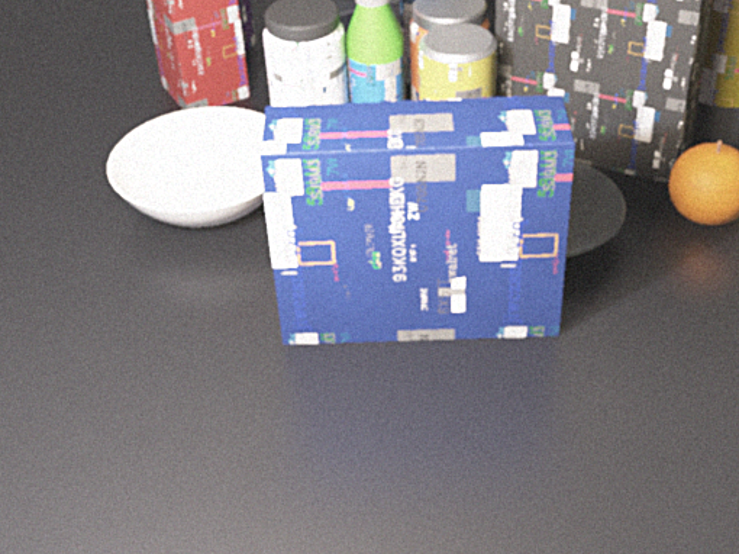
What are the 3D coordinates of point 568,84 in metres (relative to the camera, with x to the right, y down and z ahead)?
(0.172, -0.166, 0.969)

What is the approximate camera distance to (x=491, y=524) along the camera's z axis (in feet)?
2.34

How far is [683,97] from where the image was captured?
92.7 centimetres

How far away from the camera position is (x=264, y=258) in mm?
929

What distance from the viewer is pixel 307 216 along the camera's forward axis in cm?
77.0

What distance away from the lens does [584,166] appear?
3.174 ft

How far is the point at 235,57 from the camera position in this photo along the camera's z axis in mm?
1095

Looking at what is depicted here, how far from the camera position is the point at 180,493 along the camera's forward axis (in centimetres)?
74.4

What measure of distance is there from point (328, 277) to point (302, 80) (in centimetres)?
23.0

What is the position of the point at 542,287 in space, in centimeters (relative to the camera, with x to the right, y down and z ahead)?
(12.5, 0.8, 81.2)

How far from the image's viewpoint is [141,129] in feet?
3.30

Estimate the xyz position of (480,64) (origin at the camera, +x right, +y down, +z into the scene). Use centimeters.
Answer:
(9.2, -17.7, 93.3)

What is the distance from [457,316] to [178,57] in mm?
414

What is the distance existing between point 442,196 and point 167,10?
1.369 ft

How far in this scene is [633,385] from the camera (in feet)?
2.63
